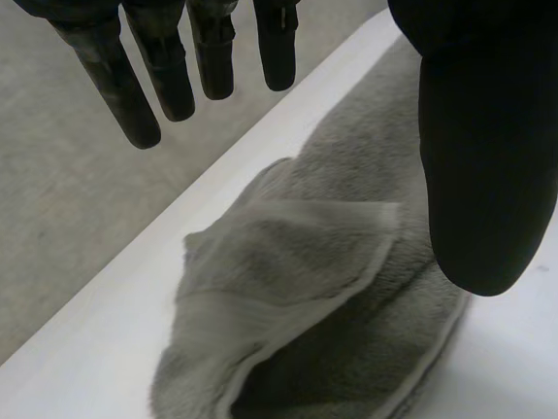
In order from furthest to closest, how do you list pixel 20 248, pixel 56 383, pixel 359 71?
pixel 359 71
pixel 20 248
pixel 56 383

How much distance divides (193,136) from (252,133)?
0.11 m

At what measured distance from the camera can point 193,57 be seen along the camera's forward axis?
0.70m

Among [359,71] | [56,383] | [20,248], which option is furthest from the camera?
[359,71]

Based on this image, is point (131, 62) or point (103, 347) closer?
point (103, 347)

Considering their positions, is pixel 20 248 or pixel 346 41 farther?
pixel 346 41

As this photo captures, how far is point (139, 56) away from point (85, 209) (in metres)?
0.27

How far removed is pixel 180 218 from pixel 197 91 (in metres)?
0.25

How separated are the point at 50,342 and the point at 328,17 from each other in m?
0.83

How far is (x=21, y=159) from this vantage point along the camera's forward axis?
22.02 inches

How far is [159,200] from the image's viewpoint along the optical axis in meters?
0.67

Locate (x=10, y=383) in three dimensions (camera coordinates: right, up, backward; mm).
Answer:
(-350, -227, -495)

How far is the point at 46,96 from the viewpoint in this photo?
0.57 meters

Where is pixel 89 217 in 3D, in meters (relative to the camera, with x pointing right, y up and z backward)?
(-0.302, -0.013, -0.611)

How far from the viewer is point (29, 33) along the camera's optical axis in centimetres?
56.2

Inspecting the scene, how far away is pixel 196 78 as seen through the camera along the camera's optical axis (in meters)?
0.70

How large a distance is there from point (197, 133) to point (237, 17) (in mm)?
246

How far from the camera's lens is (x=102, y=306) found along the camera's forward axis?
52.5cm

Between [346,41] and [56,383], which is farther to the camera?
[346,41]

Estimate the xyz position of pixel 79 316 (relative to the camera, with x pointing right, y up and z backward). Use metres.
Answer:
(-0.283, -0.152, -0.539)

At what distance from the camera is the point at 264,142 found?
2.205ft

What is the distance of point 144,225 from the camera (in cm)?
65.8

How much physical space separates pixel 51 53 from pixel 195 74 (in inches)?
8.85
